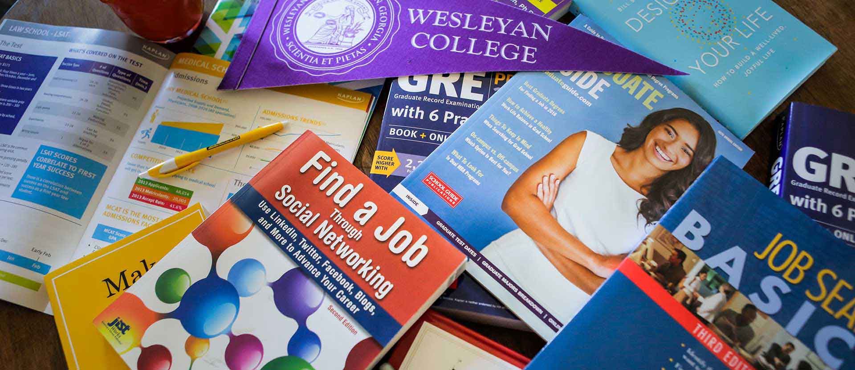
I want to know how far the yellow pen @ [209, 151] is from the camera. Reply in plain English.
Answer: From where the picture was taken, the yellow pen @ [209, 151] is about 0.585m away.
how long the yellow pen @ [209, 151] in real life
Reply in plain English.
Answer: At its longest, the yellow pen @ [209, 151] measures roughly 0.140m.
